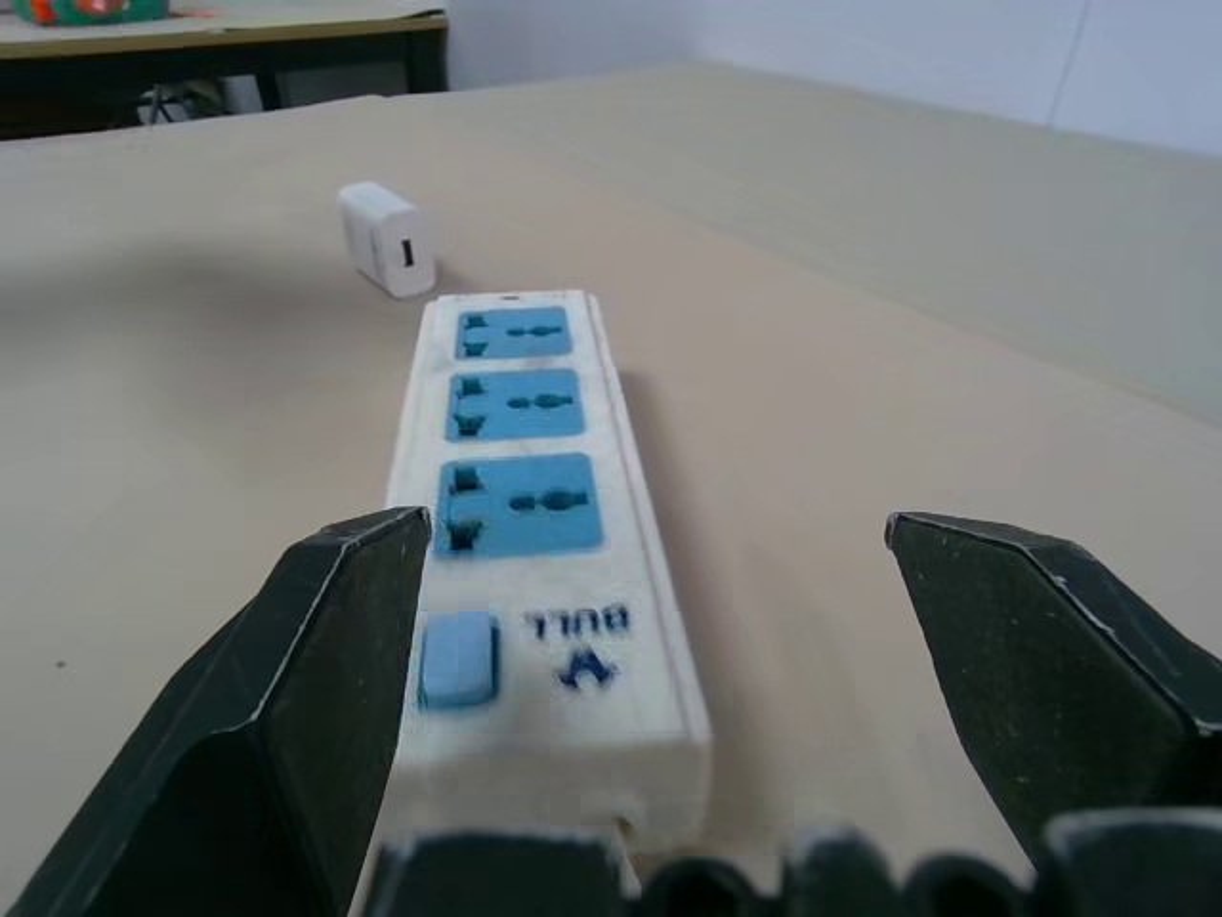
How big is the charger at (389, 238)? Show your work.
Real size ≈ 4.9 cm
Edges: (377, 184), (402, 298)
Apparent size = √((402 − 377)² + (298 − 184)²) = 117 px
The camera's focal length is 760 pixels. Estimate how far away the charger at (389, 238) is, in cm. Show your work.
Depth = focal length × real size ÷ apparent size = 760 × 4.9 ÷ 117 = 31.8 cm
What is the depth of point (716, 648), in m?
0.17
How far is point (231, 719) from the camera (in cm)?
5.8
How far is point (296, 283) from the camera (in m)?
0.33
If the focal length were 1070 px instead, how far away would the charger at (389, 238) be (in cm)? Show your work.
Depth = focal length × real size ÷ apparent size = 1070 × 4.9 ÷ 117 = 44.8 cm
